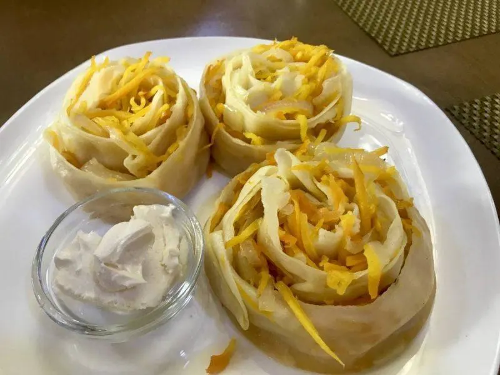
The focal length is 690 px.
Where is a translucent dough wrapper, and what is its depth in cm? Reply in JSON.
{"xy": [129, 130], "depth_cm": 29.9}
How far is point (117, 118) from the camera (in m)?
0.30
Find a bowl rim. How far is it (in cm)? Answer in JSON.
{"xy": [152, 314], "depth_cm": 25.9}
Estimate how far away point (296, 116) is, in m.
0.31
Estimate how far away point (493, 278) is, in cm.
28.0
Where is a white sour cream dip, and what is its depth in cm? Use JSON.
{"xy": [124, 262], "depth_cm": 25.6}
